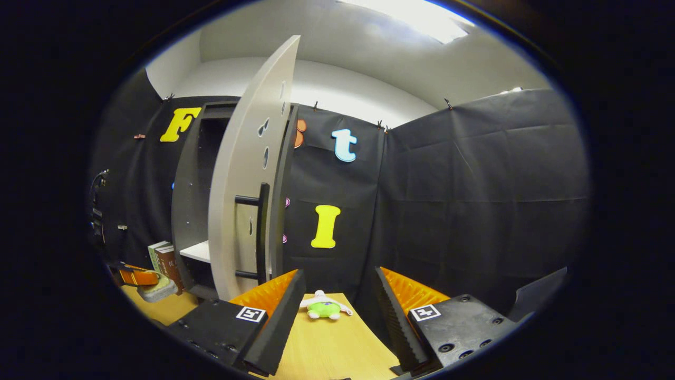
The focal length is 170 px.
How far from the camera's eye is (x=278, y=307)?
0.08 m

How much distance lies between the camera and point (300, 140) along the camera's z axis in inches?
31.43

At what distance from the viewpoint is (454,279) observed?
0.46m

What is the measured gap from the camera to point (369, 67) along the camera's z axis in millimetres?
1001

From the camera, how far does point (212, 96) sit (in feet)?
2.16

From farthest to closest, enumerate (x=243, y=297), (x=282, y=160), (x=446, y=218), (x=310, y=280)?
(x=310, y=280)
(x=446, y=218)
(x=282, y=160)
(x=243, y=297)

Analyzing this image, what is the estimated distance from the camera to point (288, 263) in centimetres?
75.9

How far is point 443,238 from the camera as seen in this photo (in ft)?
1.82

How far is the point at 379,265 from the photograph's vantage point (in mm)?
803

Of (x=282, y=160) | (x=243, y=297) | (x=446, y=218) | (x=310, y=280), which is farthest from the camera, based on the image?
(x=310, y=280)

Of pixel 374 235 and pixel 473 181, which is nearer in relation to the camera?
pixel 473 181

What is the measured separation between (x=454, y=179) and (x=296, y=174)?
699 mm

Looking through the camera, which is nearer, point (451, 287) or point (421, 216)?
point (451, 287)

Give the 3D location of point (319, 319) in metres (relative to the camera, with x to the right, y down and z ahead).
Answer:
(-0.063, 0.462, 0.413)

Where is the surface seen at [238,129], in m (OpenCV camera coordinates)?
(-0.079, -0.058, 0.109)

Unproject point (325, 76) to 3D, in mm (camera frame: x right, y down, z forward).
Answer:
(-99, -985, 973)

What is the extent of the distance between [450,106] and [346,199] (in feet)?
2.42

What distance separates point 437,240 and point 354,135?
2.363ft

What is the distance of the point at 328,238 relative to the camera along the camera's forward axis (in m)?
0.82

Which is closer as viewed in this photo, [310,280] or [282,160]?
[282,160]

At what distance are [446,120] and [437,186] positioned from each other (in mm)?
353

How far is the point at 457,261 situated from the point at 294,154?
885mm

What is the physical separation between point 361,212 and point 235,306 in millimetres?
826
